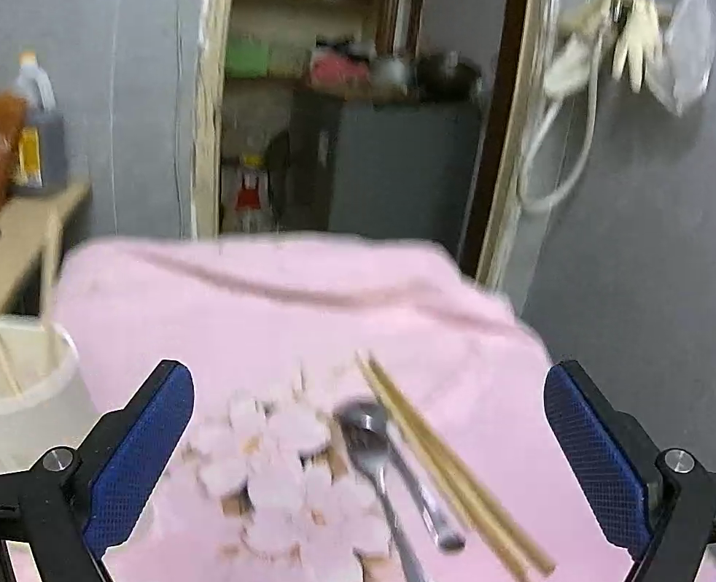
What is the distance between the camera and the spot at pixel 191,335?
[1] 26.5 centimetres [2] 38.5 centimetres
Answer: [2] 38.5 centimetres
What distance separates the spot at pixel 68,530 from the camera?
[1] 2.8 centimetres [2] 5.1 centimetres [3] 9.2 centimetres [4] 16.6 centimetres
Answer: [2] 5.1 centimetres
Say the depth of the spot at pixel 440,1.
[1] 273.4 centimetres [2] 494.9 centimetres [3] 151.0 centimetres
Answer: [3] 151.0 centimetres
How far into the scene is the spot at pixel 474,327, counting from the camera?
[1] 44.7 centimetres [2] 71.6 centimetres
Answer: [1] 44.7 centimetres
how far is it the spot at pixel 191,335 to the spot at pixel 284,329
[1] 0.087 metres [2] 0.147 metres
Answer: [1] 0.087 metres
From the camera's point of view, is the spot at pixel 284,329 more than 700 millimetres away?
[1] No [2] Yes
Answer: [1] No
